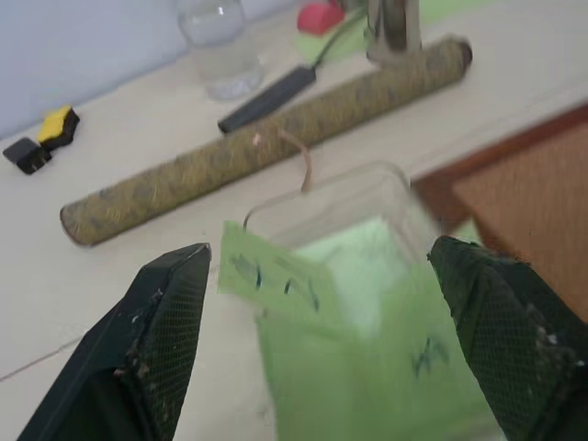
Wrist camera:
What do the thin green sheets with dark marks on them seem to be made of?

Paper

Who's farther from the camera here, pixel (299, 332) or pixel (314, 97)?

pixel (314, 97)

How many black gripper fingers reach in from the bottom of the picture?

There are two black gripper fingers.

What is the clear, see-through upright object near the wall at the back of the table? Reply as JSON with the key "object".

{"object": "glass"}

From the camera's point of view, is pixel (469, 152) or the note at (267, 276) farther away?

pixel (469, 152)

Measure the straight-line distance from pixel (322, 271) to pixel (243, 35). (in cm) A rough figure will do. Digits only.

29

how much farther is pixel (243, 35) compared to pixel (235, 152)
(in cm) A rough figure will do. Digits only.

7

